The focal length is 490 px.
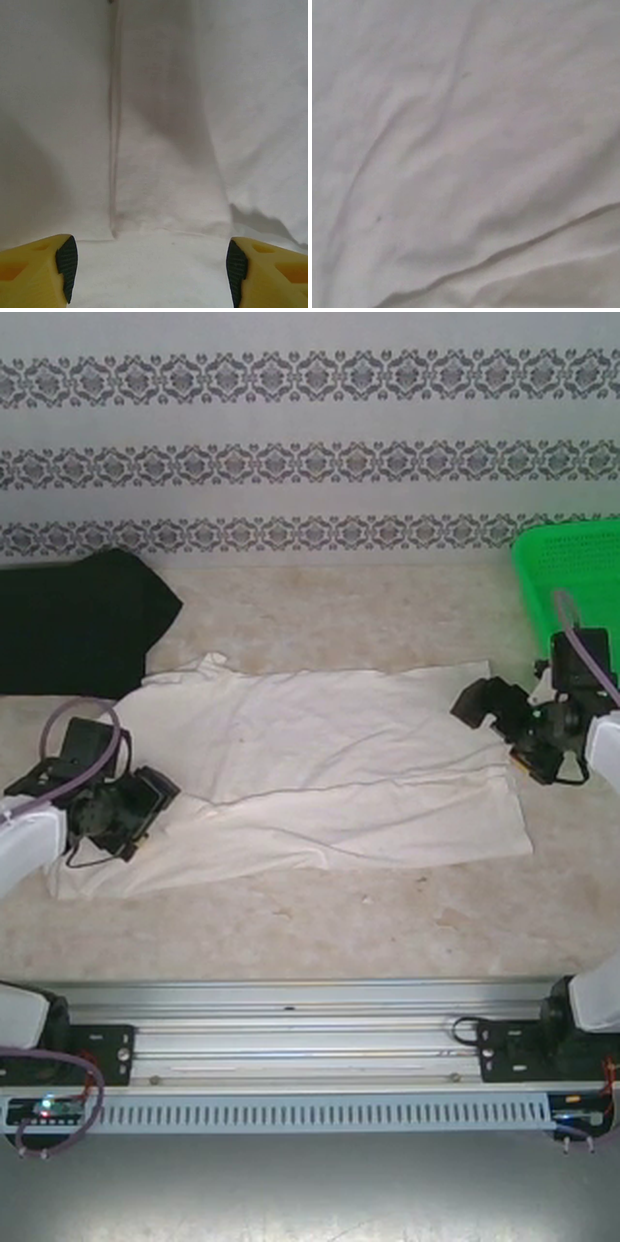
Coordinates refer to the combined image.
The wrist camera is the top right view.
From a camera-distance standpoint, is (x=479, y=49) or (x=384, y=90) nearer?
(x=479, y=49)

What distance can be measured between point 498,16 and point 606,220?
0.095 metres

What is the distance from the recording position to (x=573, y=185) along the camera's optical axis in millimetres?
196

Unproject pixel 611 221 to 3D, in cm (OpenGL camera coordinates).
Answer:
(5.7, -2.7, -18.8)

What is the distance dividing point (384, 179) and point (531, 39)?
0.368 feet

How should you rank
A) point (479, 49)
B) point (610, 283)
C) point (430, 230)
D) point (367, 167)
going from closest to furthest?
1. point (610, 283)
2. point (479, 49)
3. point (430, 230)
4. point (367, 167)

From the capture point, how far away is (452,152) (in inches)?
9.13

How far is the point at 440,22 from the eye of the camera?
8.88 inches

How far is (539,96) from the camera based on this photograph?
0.654 feet

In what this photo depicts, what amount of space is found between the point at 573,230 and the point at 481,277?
5.7cm

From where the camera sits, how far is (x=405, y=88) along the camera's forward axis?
9.62 inches

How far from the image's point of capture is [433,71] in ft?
0.761

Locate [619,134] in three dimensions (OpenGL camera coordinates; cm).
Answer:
(5.8, 0.7, -18.1)

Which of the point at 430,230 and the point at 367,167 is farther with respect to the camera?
the point at 367,167

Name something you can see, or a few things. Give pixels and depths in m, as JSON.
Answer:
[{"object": "cream t-shirt", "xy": [488, 102], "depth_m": 0.215}]

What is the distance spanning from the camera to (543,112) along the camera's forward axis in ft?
0.655

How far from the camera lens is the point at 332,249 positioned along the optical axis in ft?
0.983
